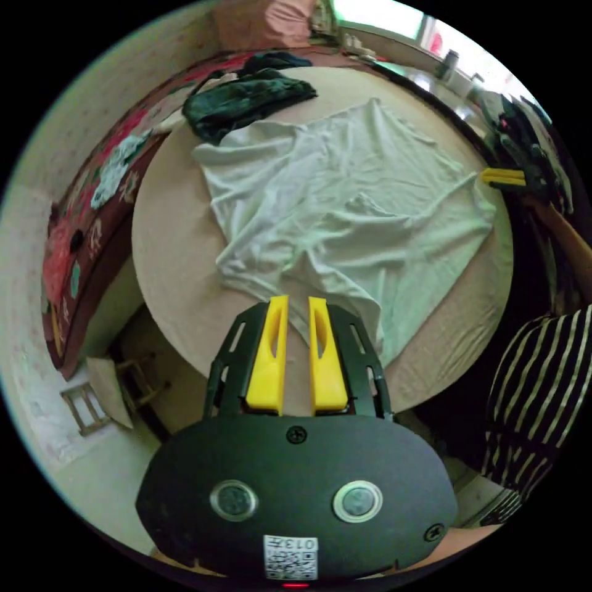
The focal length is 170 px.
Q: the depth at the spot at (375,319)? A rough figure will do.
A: 244 mm, roughly.
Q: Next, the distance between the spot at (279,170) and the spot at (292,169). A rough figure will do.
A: The distance is about 22 mm.
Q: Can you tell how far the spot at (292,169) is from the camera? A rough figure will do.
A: 246 mm or so.
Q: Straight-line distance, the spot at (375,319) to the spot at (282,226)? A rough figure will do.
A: Around 198 mm.
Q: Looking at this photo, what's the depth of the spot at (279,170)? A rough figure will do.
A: 246 mm.
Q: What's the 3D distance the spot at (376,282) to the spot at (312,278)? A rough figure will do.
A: I get 98 mm.
